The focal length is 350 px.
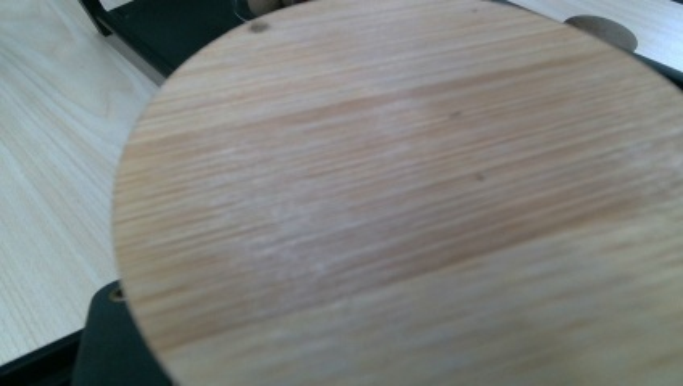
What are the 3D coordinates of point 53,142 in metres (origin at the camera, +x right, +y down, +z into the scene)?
(-0.158, -0.028, 0.191)

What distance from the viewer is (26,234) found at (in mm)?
161

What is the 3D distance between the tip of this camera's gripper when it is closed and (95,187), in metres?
0.146

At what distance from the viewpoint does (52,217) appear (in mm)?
166

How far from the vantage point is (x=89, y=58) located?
0.230m

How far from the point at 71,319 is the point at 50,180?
0.079 m

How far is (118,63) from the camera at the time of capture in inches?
8.95

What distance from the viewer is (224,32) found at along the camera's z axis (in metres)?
0.230

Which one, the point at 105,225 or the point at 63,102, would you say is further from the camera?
the point at 63,102

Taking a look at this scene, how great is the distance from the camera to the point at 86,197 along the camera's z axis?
0.563 feet

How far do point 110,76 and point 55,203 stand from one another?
9.4 cm

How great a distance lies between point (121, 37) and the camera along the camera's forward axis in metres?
0.221

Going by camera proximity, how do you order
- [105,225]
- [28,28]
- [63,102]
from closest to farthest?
[105,225] → [63,102] → [28,28]

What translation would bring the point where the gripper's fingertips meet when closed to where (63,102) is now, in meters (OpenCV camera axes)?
(-0.175, -0.061, 0.095)

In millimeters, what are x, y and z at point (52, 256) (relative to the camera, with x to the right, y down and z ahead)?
(-129, 29, 155)

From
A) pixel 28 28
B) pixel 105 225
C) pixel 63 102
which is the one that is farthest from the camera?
pixel 28 28

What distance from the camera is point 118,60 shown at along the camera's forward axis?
0.229 metres

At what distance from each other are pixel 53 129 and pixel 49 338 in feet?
0.397

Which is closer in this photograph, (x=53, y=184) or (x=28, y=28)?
(x=53, y=184)

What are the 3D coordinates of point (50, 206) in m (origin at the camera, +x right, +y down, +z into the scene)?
(-0.141, 0.007, 0.169)

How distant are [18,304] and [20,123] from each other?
11.5 cm

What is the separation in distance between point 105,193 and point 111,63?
107 millimetres

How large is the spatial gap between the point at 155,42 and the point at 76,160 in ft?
0.299

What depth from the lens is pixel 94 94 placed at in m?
0.212
